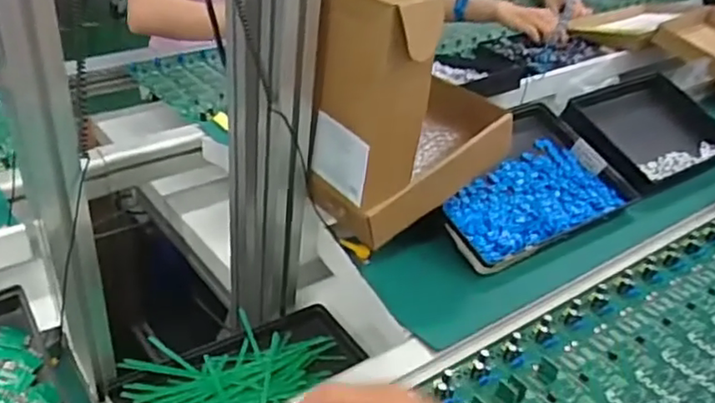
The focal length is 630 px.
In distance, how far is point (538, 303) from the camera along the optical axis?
0.73 metres

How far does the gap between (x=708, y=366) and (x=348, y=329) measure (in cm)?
38.6

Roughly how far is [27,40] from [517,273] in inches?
22.46

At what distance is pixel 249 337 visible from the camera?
0.75 metres

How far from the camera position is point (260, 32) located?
2.050ft

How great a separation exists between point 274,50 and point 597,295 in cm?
45.5

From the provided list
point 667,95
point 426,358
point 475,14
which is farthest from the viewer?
point 475,14

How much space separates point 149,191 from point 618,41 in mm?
986

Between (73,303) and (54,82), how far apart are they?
21.4 cm

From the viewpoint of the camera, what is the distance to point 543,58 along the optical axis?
4.241ft

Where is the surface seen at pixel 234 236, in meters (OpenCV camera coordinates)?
(-0.166, 0.047, 0.836)

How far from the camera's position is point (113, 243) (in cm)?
141.0

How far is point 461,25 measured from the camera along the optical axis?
154.4 centimetres

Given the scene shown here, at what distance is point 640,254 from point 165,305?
1.03 metres

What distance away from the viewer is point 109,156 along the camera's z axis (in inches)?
34.88

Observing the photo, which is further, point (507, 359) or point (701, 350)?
point (701, 350)

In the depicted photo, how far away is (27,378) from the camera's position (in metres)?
0.50

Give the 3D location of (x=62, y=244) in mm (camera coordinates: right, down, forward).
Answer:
(-263, 38, 537)

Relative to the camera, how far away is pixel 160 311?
1.47 meters

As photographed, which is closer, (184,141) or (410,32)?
(410,32)

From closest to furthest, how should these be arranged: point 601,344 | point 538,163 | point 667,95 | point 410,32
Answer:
point 410,32, point 601,344, point 538,163, point 667,95

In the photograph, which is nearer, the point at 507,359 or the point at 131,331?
the point at 507,359

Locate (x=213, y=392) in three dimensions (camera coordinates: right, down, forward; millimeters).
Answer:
(-157, 207, 661)
